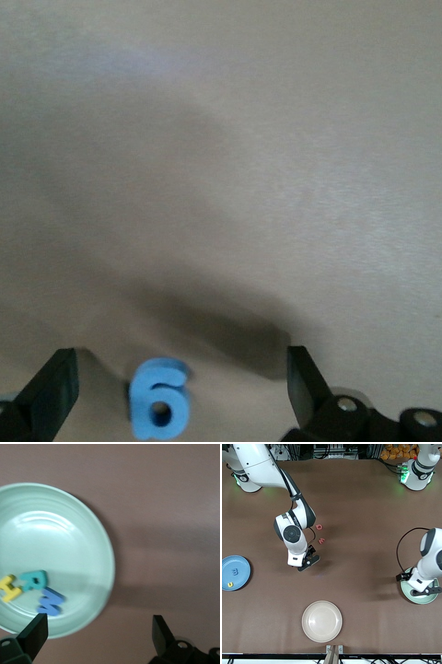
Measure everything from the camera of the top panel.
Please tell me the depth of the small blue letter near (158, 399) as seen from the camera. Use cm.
14.2 centimetres

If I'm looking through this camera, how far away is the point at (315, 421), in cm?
9.7 centimetres

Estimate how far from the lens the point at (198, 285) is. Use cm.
14.5 centimetres

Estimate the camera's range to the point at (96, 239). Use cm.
14.0 centimetres

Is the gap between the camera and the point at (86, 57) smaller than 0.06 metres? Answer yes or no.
No

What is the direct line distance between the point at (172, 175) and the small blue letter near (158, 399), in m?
0.090 metres

